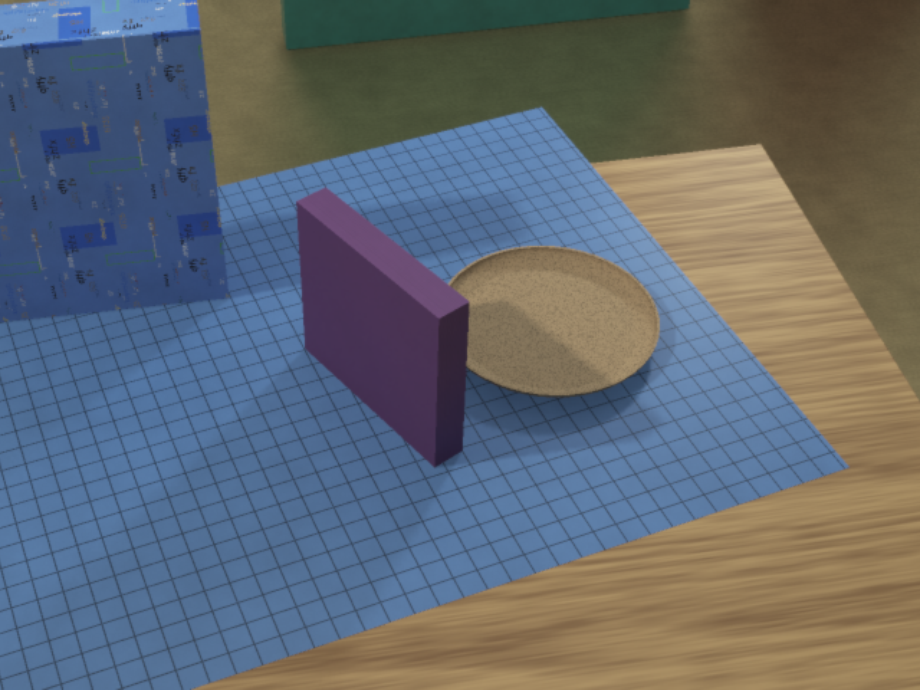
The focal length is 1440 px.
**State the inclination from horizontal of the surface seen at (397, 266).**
approximately 0 deg

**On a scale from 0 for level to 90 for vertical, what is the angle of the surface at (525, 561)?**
approximately 0 deg

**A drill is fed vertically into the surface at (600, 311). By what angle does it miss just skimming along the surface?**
approximately 90 deg

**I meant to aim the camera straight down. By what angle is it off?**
approximately 46 deg

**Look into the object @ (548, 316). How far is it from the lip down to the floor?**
approximately 0.9 centimeters

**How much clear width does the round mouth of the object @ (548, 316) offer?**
approximately 14.7 centimeters

